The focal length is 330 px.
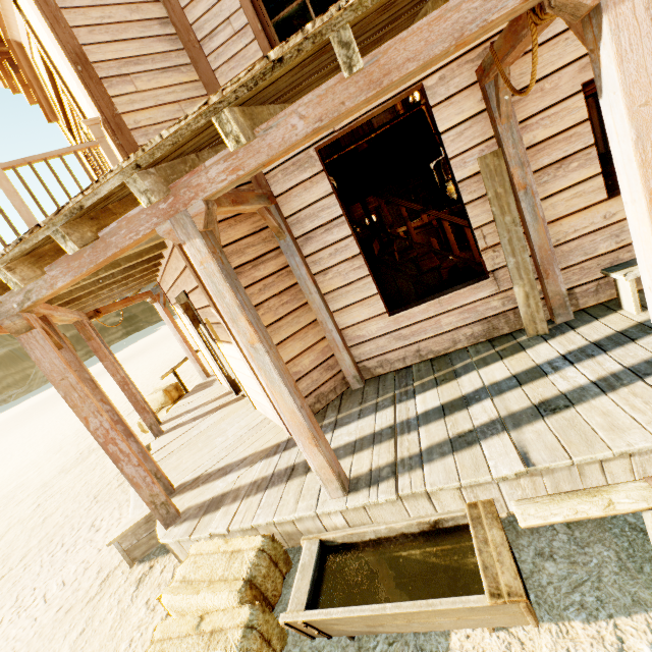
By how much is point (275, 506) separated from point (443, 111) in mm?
4315

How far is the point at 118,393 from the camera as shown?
1683 cm

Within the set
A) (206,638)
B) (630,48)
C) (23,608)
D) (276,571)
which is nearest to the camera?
(630,48)

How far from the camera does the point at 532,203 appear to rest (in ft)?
11.1

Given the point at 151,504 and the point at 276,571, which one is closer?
the point at 276,571

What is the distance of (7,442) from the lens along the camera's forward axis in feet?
63.0

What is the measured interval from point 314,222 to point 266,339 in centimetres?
204

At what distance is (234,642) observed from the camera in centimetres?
213

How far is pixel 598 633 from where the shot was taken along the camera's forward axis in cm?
174

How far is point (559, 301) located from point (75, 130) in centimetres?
717

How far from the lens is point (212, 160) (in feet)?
6.80

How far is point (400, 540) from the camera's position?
2.30 meters

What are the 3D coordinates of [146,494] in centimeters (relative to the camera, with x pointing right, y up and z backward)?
(-192, -180, -347)

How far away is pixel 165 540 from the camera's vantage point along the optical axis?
3434 mm

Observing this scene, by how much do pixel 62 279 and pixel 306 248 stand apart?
8.17ft

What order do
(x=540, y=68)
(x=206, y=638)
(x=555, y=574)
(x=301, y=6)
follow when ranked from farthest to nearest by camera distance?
(x=301, y=6) > (x=540, y=68) > (x=206, y=638) > (x=555, y=574)

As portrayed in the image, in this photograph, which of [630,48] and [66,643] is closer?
[630,48]

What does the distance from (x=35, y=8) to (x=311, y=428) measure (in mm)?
4614

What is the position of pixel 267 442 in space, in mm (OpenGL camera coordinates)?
(-774, -1542, -4309)

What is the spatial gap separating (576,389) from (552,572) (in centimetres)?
140

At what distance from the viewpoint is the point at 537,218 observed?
3.42m

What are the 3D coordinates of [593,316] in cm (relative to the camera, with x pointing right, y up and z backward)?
(293, 11, -357)

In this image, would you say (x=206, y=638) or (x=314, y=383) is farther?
(x=314, y=383)
